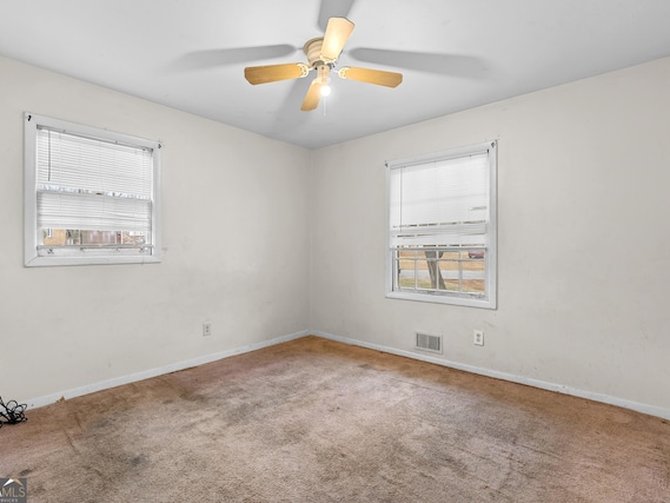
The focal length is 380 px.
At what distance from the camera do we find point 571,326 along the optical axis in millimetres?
2998

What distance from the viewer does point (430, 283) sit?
12.9 ft

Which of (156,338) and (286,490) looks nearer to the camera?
(286,490)

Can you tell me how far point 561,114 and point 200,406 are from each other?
3.60m

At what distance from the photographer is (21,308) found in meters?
2.63

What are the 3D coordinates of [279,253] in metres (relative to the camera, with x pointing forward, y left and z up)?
(4.52, 0.67, -0.03)

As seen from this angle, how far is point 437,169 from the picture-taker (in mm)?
3816

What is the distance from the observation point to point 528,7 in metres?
2.09

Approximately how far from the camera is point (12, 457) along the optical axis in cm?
206

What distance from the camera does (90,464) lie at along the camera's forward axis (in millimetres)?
2000

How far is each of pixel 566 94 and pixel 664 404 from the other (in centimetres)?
237

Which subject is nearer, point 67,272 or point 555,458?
point 555,458

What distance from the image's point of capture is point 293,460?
6.84 feet

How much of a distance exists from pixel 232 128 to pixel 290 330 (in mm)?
2439

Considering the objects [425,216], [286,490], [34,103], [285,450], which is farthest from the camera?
[425,216]

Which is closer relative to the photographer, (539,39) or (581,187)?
(539,39)

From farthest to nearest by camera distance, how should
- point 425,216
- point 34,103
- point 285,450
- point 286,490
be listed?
point 425,216
point 34,103
point 285,450
point 286,490

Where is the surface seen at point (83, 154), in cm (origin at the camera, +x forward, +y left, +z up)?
(296, 201, 77)

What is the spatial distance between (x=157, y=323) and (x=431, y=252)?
2.74m

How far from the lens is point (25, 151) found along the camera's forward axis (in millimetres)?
2633

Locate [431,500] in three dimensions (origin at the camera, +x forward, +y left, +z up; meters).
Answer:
(1.78, -0.45, -1.17)

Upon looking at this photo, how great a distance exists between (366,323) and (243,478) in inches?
102

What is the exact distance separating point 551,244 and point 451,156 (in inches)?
48.0
